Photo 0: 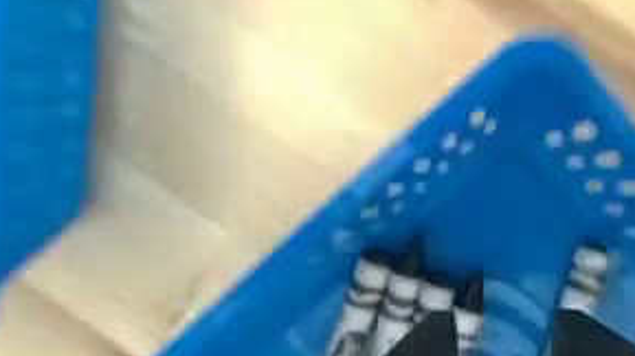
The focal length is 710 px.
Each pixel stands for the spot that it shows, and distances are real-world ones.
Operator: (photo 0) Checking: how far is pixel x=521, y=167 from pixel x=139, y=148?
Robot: 9.8 centimeters
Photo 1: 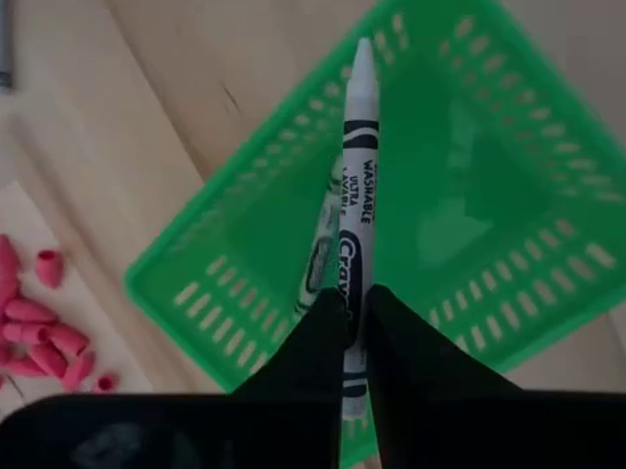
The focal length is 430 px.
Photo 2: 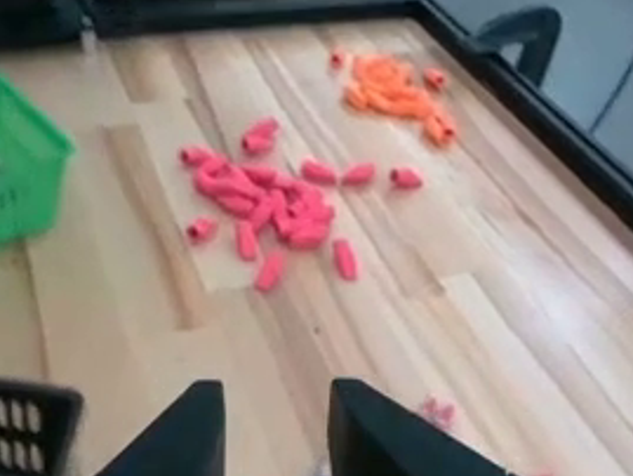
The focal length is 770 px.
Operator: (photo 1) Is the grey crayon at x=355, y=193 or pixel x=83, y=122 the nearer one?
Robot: the grey crayon at x=355, y=193
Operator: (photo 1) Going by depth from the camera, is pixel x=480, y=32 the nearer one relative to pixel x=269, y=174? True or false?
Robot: true
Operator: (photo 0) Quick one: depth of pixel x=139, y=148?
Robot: 19.6 centimeters
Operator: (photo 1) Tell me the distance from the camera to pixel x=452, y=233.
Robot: 18.9 centimeters
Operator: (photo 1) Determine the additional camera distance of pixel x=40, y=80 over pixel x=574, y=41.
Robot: 4.3 centimeters
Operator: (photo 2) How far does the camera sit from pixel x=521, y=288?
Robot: 47.6 centimeters
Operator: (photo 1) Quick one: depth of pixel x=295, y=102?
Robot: 13.3 centimeters
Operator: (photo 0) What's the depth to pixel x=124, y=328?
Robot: 20.2 centimeters
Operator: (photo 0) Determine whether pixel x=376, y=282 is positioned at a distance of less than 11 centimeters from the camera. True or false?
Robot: false
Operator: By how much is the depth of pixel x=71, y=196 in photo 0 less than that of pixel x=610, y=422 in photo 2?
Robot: 22.4 centimeters
